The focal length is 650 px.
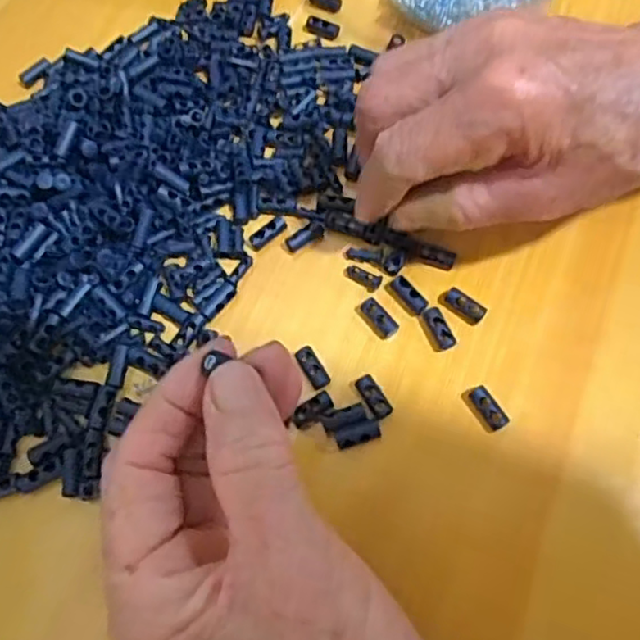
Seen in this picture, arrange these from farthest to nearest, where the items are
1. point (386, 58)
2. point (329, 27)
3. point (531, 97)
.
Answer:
point (329, 27), point (386, 58), point (531, 97)

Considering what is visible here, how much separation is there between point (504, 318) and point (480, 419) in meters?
0.047

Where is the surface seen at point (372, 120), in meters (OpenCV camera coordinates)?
(0.020, -0.075, 0.239)

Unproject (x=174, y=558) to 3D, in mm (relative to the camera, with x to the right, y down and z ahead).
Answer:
(-39, 63, 180)

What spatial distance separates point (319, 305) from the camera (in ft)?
0.977

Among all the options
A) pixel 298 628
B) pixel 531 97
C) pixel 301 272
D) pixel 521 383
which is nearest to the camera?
pixel 298 628

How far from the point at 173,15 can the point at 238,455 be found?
0.954ft

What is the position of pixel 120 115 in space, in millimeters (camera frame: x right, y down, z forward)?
(-98, -102, 318)

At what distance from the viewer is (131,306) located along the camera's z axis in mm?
292

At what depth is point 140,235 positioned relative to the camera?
0.298 metres

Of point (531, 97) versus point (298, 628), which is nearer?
point (298, 628)

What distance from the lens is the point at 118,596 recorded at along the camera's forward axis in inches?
6.76

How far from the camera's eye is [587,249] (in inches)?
11.53

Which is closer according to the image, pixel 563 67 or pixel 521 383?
pixel 563 67

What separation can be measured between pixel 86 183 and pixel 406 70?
0.158m

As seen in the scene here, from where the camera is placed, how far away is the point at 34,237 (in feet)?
0.948

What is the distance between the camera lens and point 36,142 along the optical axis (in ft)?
1.004

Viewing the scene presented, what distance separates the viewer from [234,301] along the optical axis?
11.87 inches

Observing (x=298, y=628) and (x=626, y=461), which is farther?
(x=626, y=461)

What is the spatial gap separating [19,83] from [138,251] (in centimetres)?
14.2

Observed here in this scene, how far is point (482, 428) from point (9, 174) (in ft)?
0.787

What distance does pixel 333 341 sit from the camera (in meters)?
0.290

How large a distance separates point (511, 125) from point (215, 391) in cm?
12.5
